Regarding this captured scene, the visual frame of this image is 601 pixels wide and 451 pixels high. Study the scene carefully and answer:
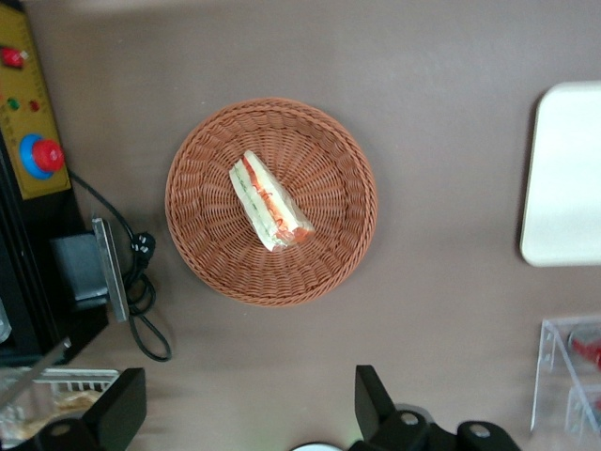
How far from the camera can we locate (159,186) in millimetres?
552

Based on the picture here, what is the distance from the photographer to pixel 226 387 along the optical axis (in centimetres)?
64.2

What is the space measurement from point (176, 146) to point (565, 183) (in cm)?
58.5

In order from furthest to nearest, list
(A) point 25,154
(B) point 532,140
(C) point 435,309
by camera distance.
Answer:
(C) point 435,309 > (B) point 532,140 > (A) point 25,154

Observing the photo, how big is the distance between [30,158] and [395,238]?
1.651 feet

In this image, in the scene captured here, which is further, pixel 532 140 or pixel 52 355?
pixel 532 140

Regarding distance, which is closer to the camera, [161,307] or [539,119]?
[539,119]

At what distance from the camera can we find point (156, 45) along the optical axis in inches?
19.81

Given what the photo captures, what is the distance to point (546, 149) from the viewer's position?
1.741ft

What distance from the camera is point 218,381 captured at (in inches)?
25.16

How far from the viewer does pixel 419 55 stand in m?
0.504

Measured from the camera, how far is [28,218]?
438 millimetres

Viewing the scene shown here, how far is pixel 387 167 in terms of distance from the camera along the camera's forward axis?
0.543m

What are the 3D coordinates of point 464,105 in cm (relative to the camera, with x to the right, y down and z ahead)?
(23.1, -17.8, 52.0)

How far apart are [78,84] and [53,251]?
23.9 centimetres

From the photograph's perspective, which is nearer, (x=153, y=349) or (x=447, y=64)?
(x=447, y=64)

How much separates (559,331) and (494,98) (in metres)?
0.402

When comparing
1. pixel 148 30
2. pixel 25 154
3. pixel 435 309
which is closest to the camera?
pixel 25 154

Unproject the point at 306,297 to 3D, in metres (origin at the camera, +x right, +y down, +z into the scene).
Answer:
(0.005, 0.099, 0.538)

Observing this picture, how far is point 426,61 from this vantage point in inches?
19.92

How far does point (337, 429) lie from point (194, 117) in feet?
1.928

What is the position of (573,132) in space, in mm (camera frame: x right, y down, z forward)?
(391, -141, 524)

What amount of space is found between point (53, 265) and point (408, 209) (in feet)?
1.649
